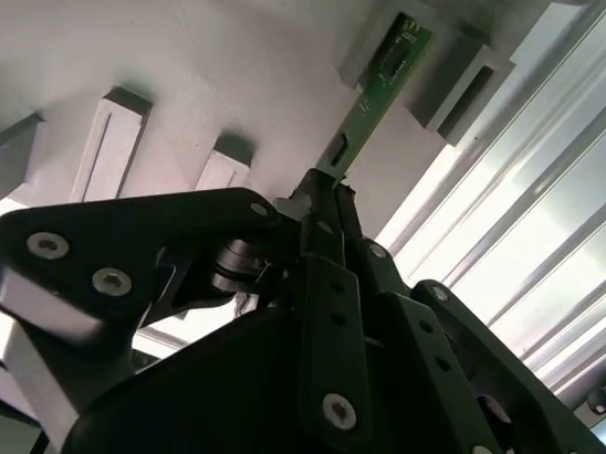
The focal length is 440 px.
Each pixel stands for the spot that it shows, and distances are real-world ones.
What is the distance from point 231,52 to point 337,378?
0.464ft

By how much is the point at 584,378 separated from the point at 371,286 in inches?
10.26

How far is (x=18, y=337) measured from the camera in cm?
6.8

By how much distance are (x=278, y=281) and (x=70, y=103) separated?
130mm

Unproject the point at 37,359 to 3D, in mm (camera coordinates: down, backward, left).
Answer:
(20, -65, 41)

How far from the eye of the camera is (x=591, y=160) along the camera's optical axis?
0.691ft

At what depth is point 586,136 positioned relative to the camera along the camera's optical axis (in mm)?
204

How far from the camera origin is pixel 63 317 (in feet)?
0.214

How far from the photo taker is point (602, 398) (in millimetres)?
274

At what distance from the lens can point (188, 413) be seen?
0.200 ft

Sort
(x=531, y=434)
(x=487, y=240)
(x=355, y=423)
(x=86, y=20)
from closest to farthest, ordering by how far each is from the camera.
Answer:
(x=355, y=423), (x=531, y=434), (x=86, y=20), (x=487, y=240)

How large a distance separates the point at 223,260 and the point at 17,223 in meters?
0.045

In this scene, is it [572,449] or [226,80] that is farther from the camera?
[226,80]

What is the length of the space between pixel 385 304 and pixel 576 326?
0.227 meters

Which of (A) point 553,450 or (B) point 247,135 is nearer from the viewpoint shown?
(A) point 553,450

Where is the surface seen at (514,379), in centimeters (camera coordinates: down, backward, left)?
(3.4, -9.7, -4.7)

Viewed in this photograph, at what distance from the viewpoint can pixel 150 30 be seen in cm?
16.5

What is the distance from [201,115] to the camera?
0.183 m

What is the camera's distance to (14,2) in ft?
0.521

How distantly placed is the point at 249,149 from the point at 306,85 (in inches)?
1.47

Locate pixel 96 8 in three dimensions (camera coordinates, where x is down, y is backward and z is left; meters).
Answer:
(-0.082, -0.161, 0.078)

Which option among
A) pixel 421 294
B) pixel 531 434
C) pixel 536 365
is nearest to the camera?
pixel 531 434
